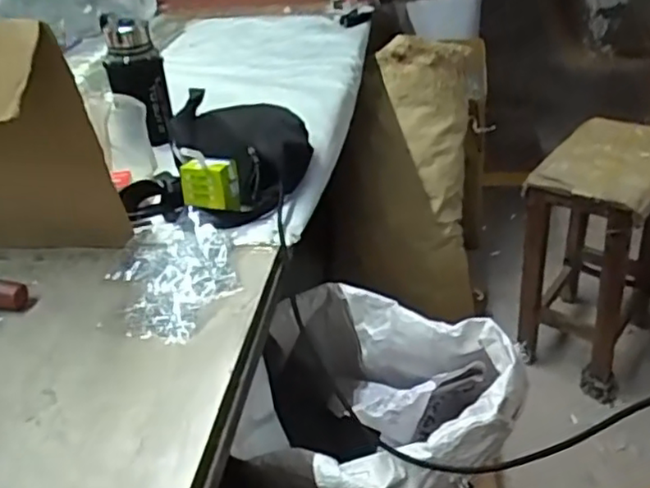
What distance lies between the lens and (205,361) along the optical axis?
0.566 meters

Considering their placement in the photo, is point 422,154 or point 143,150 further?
point 422,154

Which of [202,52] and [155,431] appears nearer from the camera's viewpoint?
[155,431]

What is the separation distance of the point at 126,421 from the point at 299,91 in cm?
81.7

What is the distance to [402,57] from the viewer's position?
165.6 centimetres

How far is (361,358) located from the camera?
0.787m

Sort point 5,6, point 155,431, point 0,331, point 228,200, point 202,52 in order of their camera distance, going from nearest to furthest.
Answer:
point 155,431 → point 0,331 → point 228,200 → point 202,52 → point 5,6

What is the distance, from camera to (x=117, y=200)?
0.719m

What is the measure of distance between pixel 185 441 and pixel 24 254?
14.68 inches

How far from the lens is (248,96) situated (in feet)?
3.917

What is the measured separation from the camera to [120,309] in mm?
629

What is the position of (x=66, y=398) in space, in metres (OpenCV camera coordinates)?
(-0.213, 0.127, 0.539)

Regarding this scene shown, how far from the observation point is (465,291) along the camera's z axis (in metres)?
1.808

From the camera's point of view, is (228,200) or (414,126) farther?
(414,126)

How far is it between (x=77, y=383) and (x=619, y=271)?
3.698 ft

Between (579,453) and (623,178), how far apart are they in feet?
1.939

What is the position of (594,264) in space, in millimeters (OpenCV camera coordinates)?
(747, 56, 1778)

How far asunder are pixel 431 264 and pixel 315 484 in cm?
111.4

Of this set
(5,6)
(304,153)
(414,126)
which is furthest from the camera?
(5,6)

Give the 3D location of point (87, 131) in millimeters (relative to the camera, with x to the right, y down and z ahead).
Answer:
(-230, -109, 634)

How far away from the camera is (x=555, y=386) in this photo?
1555 mm

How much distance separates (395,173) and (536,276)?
0.416 m

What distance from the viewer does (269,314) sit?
2.091ft
